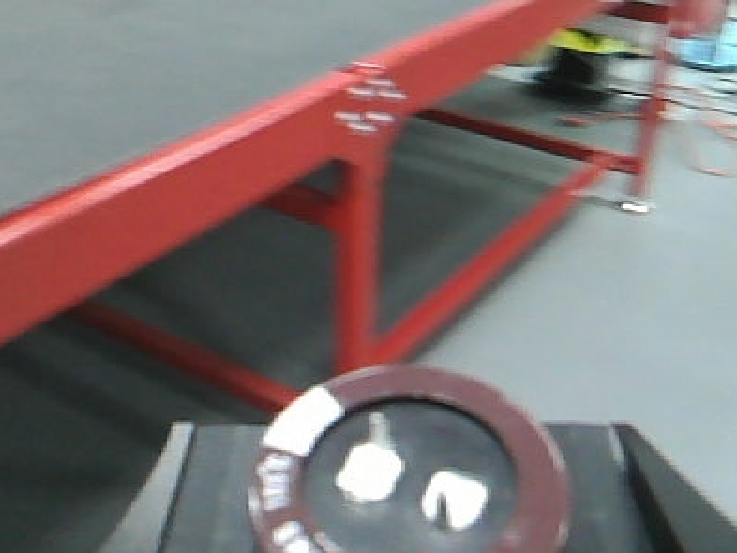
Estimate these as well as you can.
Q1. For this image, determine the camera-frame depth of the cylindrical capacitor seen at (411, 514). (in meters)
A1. 0.095

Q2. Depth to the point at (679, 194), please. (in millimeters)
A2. 2662

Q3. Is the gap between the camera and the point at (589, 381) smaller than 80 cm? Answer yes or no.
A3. no

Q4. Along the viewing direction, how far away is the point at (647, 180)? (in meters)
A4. 2.671

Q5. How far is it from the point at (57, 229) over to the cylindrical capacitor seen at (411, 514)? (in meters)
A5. 0.747

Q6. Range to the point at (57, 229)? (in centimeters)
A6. 79.1

